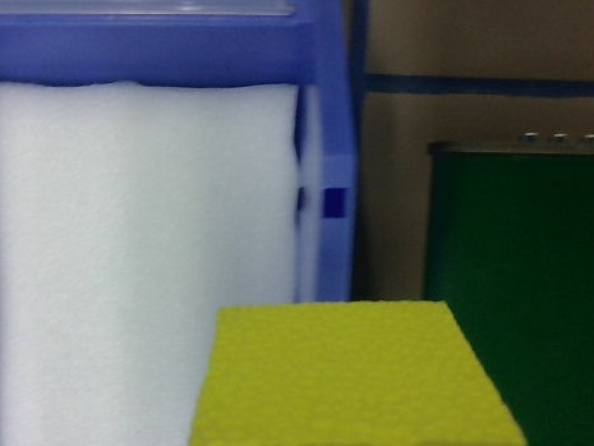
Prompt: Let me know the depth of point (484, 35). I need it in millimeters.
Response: 333

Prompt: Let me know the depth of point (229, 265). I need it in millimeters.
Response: 300

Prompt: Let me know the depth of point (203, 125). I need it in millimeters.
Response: 296

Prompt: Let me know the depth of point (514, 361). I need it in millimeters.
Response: 273

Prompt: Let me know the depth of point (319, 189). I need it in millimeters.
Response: 201

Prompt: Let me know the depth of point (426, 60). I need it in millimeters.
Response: 333

